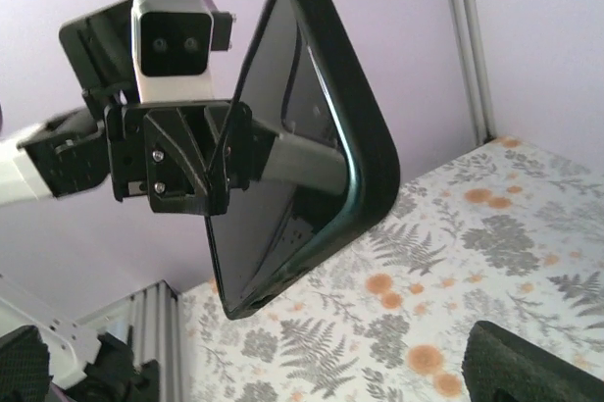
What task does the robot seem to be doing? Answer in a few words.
Holding up a shiny black object

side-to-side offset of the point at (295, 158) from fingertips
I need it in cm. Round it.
right by 1 cm

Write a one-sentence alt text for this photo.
A robot gripper holds a glossy black object with rounded corners above a surface with a floral and fern pattern.

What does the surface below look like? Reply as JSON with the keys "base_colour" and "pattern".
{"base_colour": "white", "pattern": "grey ferns and flowers with orange blooms"}

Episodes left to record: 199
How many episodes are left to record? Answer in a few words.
199 episodes

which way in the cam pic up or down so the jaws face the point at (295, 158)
up

